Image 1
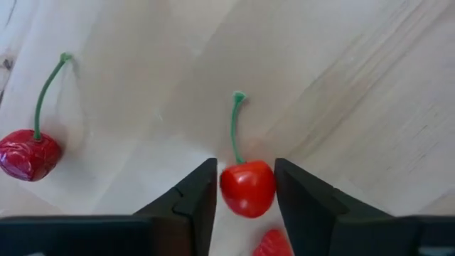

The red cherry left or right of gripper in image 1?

Left

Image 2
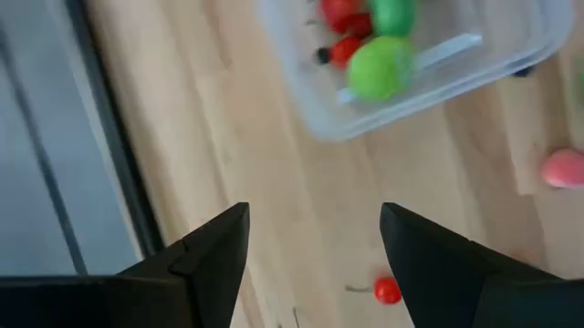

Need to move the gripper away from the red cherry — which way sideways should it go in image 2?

Left

